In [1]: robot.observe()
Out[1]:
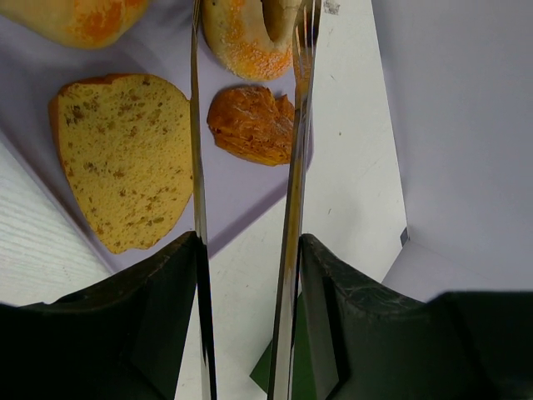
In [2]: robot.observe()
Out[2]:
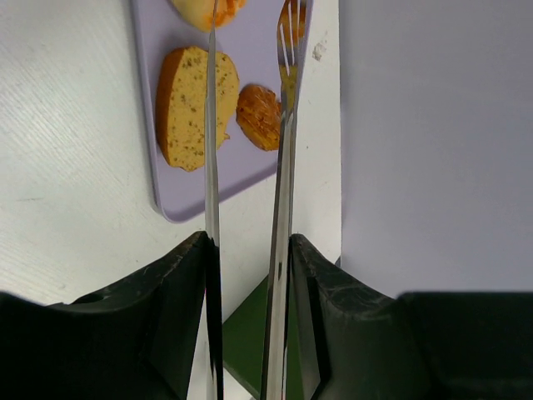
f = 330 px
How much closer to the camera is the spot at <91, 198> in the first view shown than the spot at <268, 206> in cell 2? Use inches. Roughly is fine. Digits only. 14
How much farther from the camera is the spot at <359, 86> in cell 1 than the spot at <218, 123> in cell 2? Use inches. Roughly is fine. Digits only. 3
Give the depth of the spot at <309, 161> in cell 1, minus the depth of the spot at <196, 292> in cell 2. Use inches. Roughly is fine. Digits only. 9
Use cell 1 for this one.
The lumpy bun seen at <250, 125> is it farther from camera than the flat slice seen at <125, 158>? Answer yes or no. yes
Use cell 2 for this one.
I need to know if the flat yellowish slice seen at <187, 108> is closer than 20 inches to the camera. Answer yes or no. yes
